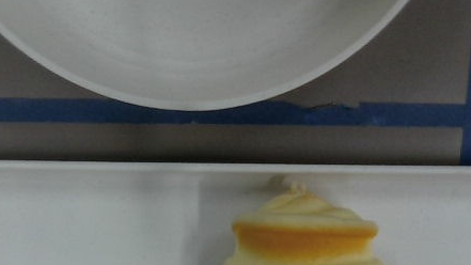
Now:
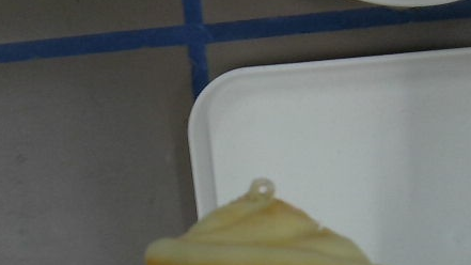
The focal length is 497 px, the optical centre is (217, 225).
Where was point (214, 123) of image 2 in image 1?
out of view
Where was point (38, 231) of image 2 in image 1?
out of view
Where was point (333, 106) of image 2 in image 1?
[96, 216]
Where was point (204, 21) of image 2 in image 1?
out of view
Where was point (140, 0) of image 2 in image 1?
out of view
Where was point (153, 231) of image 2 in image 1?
out of view
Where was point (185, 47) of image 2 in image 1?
out of view
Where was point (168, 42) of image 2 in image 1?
out of view
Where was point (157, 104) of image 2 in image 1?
out of view
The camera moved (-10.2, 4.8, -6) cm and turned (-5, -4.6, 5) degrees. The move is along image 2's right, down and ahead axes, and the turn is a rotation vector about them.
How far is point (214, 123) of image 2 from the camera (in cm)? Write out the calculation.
Same point in image 1: out of view, so can't triangulate
Depth ≈ 28.2 cm
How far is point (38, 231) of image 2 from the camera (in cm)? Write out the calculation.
Same point in image 1: out of view, so can't triangulate
Depth ≈ 30.8 cm
